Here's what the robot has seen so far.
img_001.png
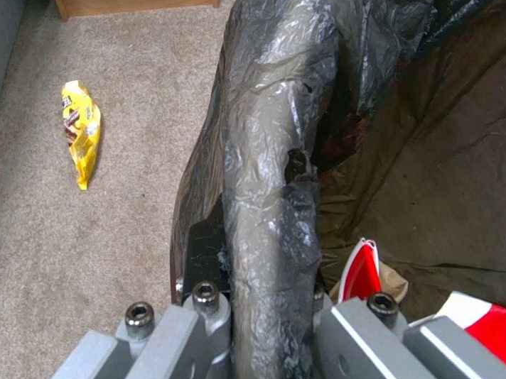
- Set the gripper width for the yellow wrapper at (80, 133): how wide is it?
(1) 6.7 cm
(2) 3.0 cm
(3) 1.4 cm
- 1
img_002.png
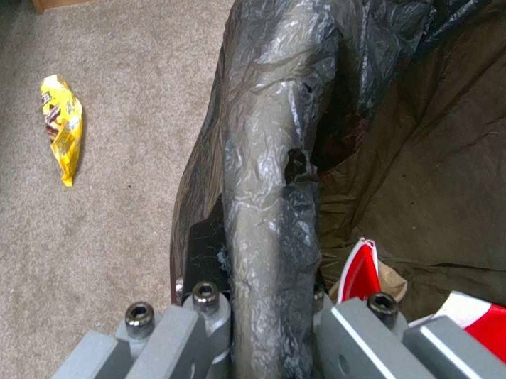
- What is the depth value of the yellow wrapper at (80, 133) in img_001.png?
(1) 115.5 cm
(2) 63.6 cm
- 2
